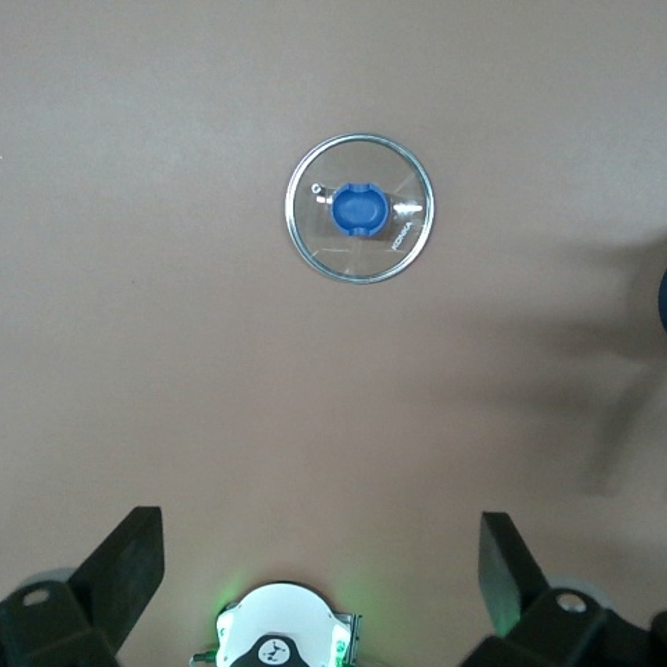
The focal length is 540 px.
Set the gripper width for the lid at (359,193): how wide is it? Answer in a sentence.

The breadth of the lid at (359,193) is about 171 millimeters.

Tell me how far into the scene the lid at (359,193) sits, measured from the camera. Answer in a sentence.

The lid at (359,193) appears at a camera distance of 573 millimeters.

